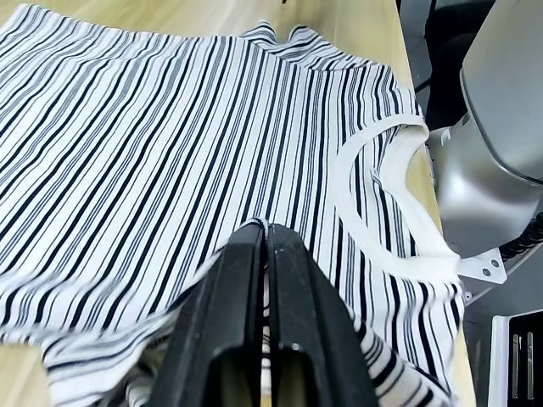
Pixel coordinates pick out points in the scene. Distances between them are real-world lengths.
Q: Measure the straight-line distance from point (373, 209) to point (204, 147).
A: 144 mm.
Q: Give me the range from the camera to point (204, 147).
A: 211 mm.
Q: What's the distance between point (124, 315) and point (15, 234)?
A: 91 mm.
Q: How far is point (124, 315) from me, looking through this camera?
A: 142 mm.
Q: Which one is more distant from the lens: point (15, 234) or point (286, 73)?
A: Point (286, 73).
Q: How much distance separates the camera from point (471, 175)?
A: 214 mm.
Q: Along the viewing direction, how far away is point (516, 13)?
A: 160 mm.
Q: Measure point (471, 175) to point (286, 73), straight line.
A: 201 mm.
